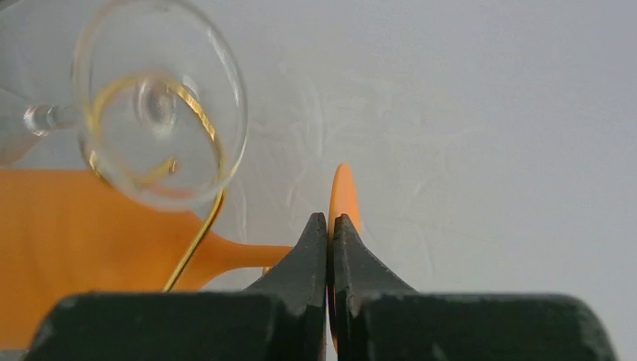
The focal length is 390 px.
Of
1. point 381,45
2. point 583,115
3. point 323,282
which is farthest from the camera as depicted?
point 381,45

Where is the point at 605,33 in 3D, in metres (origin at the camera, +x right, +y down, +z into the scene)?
(0.170, -0.087, 0.222)

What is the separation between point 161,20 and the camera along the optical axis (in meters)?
0.331

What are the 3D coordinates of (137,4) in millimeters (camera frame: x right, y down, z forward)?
(-152, -149, 333)

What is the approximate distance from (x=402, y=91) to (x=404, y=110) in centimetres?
1.3

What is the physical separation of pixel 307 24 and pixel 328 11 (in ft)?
0.061

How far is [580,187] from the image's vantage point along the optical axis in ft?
0.769

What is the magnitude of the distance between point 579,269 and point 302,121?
21.4 centimetres

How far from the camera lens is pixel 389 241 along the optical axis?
0.937 ft

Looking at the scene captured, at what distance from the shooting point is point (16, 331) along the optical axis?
16.7 centimetres

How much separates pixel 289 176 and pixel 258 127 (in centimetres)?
4.7

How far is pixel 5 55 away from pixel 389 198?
1.419 ft

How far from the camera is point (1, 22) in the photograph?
0.420 m

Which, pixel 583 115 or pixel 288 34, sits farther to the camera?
pixel 288 34

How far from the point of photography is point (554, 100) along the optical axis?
235 millimetres

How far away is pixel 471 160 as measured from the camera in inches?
10.15

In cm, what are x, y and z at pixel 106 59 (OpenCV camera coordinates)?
(-17.3, -9.9, 32.6)

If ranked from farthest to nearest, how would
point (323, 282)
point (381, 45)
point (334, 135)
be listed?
point (334, 135), point (381, 45), point (323, 282)

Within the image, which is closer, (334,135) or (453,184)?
(453,184)

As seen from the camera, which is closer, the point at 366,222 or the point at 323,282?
the point at 323,282

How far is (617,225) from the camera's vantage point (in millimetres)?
229

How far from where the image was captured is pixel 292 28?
0.298 m

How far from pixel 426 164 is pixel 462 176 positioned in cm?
2.5
